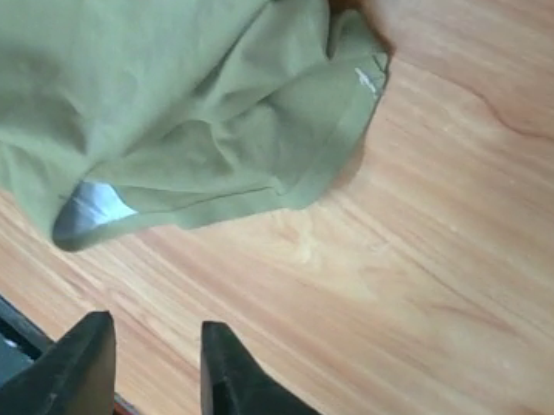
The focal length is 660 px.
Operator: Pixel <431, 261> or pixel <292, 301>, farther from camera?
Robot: pixel <292, 301>
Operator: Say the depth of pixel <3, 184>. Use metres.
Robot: 0.321
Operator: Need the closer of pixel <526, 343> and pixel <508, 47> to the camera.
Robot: pixel <508, 47>
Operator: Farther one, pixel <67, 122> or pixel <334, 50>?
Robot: pixel <67, 122>
